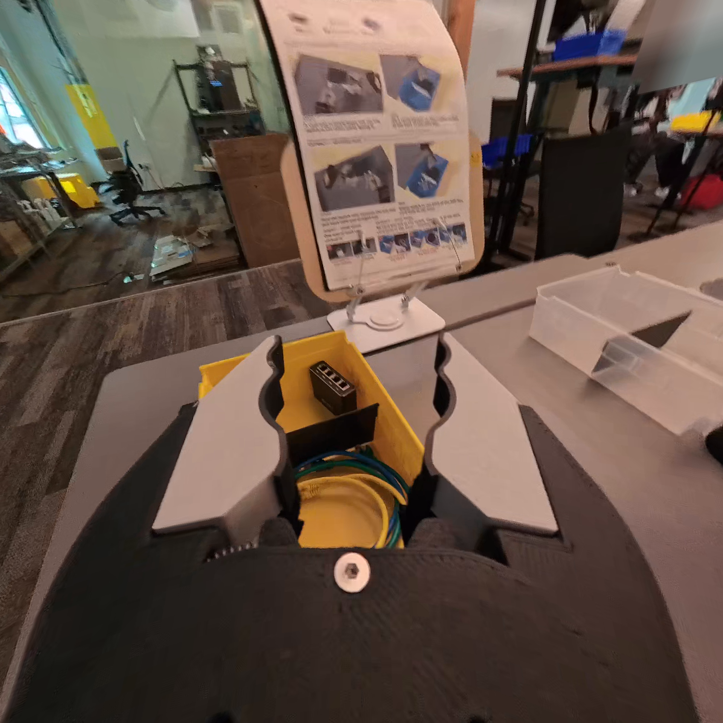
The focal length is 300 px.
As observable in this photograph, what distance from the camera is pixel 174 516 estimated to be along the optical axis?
0.205 ft

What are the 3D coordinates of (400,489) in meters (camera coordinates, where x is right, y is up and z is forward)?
(0.043, -0.141, 0.334)

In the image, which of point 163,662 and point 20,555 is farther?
point 20,555

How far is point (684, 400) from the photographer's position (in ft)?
1.289

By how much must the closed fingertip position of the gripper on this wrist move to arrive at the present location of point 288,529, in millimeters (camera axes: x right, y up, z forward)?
(-14, -48, -93)

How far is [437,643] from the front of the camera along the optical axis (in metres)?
0.043

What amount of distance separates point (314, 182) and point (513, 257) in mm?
2671

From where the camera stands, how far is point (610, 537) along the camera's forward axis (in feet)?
0.191

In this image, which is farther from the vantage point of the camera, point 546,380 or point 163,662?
point 546,380

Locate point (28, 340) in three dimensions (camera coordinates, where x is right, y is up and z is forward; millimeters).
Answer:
(-2259, 144, 2055)

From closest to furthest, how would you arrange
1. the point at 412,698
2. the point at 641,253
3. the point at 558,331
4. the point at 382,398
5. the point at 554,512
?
the point at 412,698
the point at 554,512
the point at 382,398
the point at 558,331
the point at 641,253

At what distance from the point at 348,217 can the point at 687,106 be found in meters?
5.670

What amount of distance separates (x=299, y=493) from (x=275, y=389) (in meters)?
0.300

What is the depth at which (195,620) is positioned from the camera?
0.148 ft

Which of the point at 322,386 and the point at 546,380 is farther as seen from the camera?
the point at 546,380

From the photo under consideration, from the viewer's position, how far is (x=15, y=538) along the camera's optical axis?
1.066 meters

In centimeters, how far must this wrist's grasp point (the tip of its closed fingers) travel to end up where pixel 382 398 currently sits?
22.5

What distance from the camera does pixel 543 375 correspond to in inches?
20.48

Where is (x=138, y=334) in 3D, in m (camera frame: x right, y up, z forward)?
(-1.499, 0.183, 2.035)

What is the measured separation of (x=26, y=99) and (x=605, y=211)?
24.724 feet

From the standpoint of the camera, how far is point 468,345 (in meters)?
0.592

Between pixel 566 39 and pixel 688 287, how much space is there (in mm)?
1987

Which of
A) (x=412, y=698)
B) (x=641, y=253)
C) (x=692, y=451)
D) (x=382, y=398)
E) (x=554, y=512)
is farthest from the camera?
(x=641, y=253)

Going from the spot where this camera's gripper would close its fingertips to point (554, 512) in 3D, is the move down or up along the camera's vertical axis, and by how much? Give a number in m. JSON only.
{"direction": "down", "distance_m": 0.045}

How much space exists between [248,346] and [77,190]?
6.830 meters

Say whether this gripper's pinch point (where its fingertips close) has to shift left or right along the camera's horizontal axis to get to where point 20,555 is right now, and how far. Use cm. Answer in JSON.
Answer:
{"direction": "left", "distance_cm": 114.5}

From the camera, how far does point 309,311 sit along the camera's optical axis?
6.970ft
